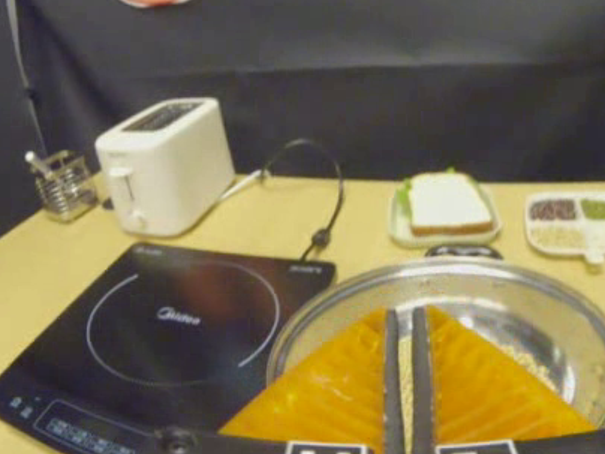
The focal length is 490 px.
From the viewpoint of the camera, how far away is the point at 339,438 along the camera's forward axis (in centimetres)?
9.1

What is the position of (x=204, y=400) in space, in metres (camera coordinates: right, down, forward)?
(-0.086, 0.166, 0.374)

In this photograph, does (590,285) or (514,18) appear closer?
(590,285)

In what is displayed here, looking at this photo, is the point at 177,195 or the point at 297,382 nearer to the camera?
the point at 297,382

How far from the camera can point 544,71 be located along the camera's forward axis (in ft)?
2.356

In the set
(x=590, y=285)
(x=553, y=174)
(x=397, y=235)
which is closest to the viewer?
(x=590, y=285)

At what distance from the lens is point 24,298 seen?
22.53 inches

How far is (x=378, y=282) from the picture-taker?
1.471 ft

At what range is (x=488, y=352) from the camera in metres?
0.117

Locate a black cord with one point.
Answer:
(321, 238)

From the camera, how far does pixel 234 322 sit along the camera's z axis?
0.461 metres

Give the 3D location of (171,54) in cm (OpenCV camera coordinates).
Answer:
(-27.3, -36.8, 88.0)

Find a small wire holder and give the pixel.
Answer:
(66, 182)

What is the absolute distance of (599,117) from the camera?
2.380 feet

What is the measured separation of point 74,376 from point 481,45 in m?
0.808

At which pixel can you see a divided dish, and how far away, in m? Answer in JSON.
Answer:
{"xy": [584, 221], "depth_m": 0.575}

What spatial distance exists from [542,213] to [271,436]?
629 millimetres

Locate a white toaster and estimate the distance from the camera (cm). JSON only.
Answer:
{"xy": [163, 165], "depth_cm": 64.9}

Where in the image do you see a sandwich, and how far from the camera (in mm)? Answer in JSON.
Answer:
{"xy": [447, 209], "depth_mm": 636}

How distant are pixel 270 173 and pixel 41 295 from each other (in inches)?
21.40

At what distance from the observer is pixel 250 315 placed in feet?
1.543

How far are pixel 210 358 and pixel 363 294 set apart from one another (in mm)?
156

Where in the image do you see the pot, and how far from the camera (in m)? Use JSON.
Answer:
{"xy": [529, 319], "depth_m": 0.401}
